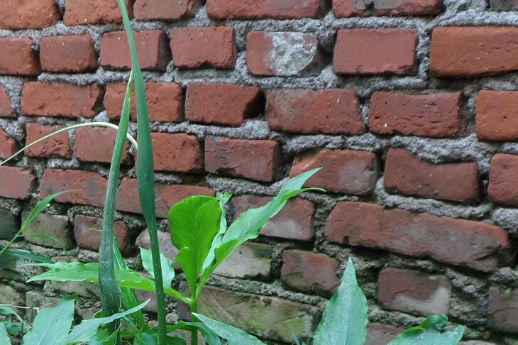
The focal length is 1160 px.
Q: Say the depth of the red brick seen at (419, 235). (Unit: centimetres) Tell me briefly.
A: 143 cm, roughly.
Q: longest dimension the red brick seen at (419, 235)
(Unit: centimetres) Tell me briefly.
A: That's around 23 cm.
